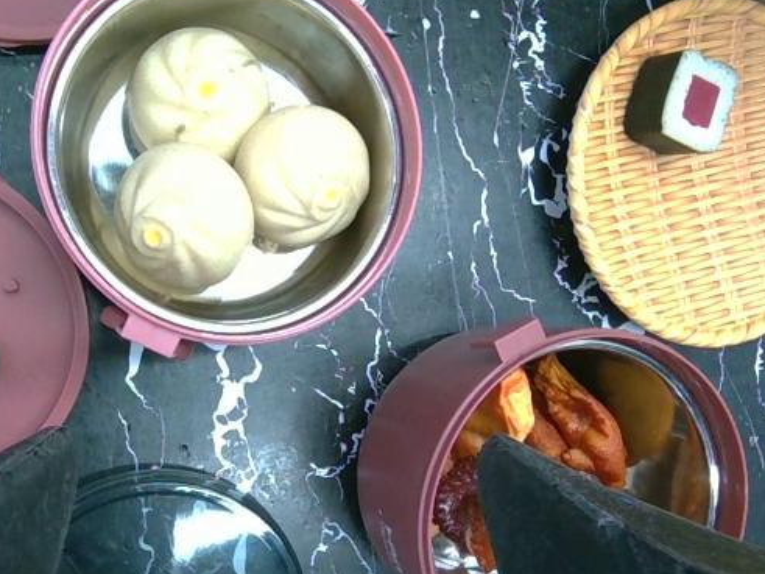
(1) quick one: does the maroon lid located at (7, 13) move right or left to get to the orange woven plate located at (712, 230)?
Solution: Right.
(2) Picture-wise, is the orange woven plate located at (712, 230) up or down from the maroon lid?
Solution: Down.
